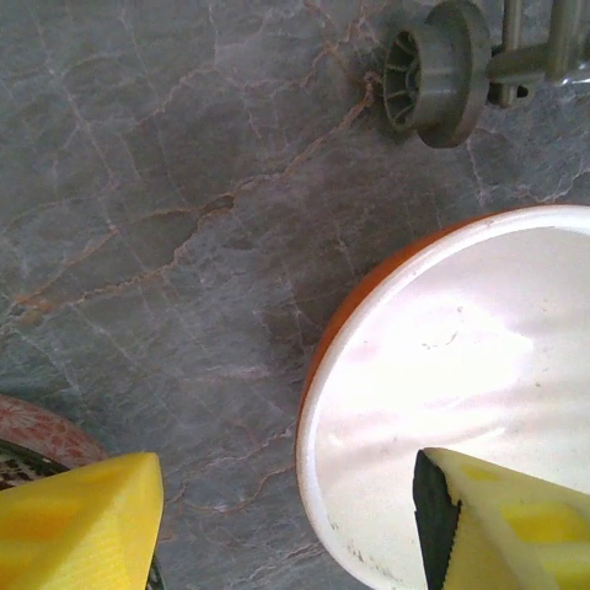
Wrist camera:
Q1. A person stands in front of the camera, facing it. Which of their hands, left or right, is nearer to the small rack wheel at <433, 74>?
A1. left

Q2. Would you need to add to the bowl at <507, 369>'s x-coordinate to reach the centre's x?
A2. no

